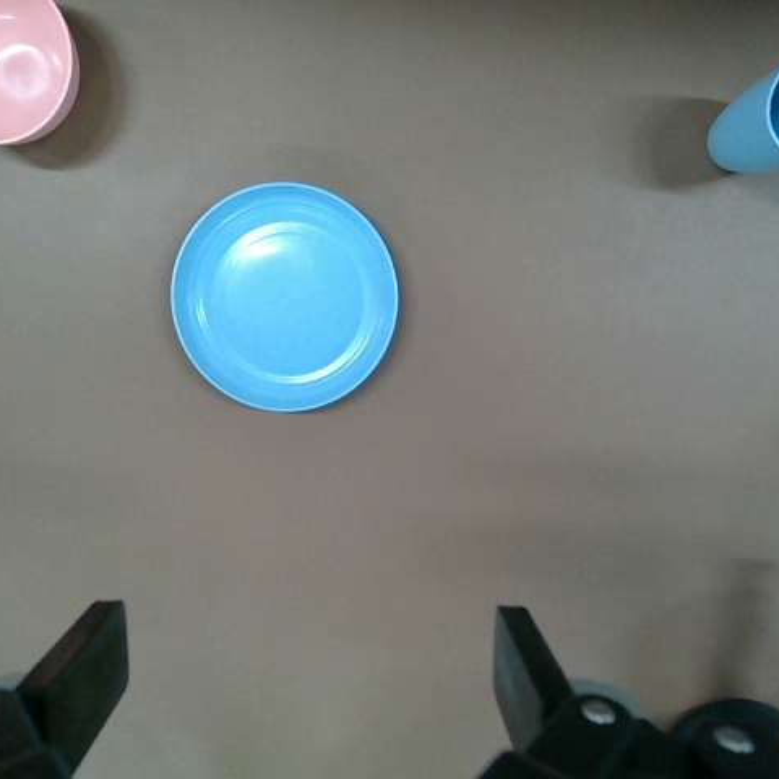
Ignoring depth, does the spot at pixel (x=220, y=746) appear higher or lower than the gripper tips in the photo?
lower
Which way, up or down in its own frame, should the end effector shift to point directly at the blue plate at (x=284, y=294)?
up
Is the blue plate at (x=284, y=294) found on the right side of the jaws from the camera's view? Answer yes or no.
no
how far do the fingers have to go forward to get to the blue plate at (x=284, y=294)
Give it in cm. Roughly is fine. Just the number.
41
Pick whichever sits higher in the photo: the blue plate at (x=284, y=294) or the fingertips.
the blue plate at (x=284, y=294)
